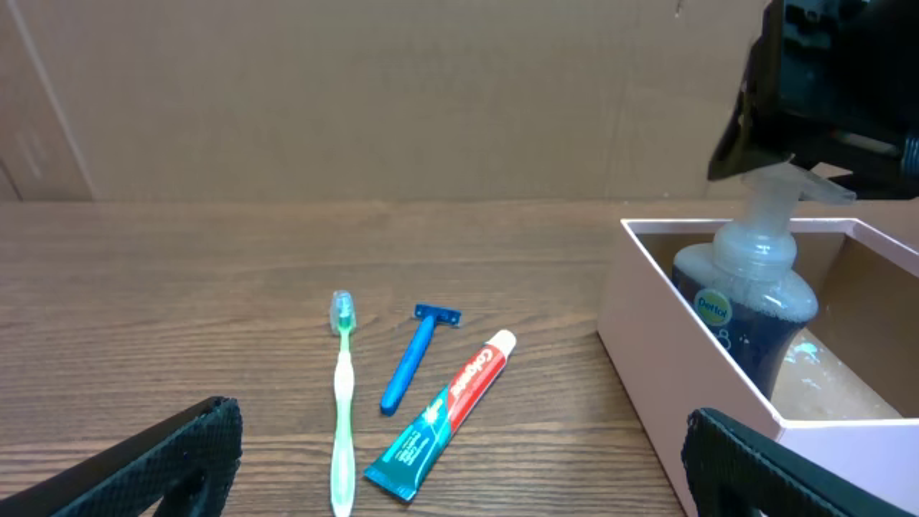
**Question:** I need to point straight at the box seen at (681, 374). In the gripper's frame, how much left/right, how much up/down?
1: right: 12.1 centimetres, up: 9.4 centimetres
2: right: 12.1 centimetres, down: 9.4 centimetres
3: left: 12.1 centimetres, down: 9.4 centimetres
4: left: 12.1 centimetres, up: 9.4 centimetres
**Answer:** 2

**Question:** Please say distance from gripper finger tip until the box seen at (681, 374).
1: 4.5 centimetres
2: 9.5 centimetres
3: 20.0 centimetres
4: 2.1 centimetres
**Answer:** 3

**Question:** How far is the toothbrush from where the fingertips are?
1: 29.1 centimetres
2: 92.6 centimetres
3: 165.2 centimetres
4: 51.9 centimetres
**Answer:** 1

